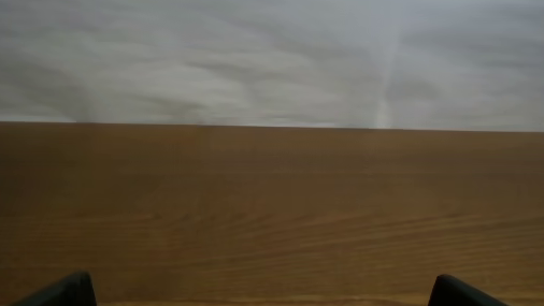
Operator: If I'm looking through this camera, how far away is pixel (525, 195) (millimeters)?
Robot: About 491 mm.
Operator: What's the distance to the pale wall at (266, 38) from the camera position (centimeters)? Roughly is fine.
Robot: About 58 cm from the camera.
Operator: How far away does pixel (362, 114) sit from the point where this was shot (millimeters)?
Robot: Around 661 mm.
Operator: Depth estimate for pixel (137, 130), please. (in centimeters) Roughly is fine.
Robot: It's roughly 61 cm from the lens.
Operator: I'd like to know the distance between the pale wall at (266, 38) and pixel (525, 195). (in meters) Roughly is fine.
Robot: About 0.45 m.
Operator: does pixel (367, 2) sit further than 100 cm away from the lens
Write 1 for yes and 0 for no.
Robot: 0
